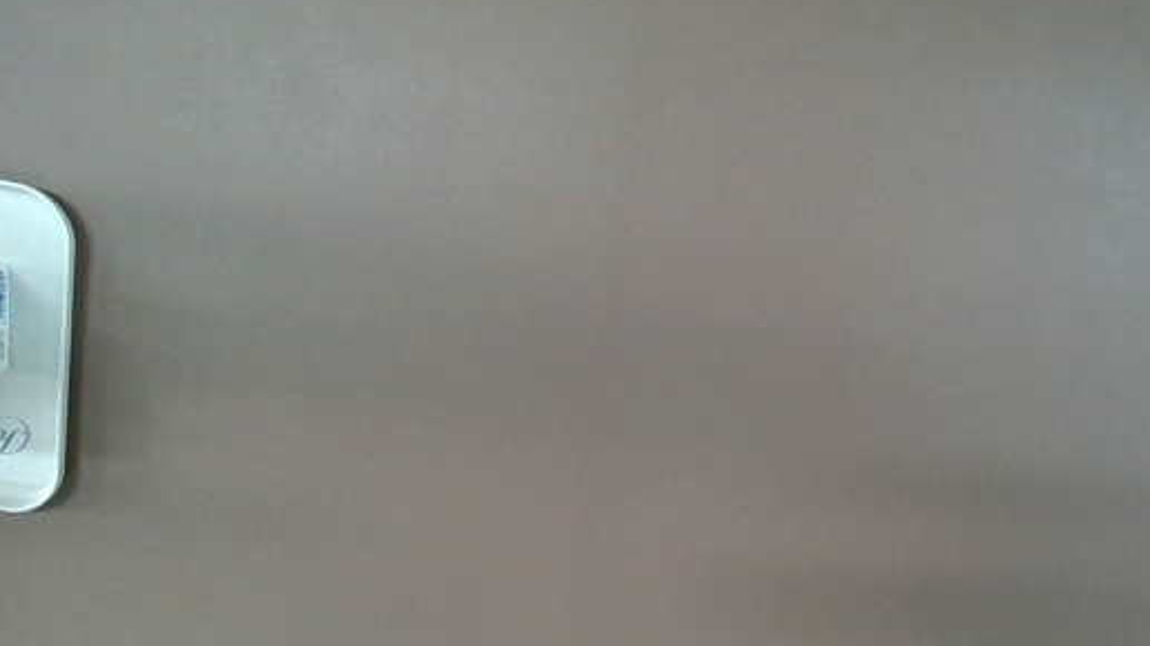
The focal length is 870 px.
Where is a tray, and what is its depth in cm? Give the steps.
Position in the image: (10, 468)
Endpoints: (11, 183), (11, 511)
Apparent span = 511 - 183 = 328 px
Physical span ≈ 21.9 cm
Depth = focal length * physical span / apparent span = 870 * 21.9 / 328 = 58.1 cm
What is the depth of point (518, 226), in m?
0.552
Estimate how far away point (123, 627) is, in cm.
61.0
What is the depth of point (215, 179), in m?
0.548
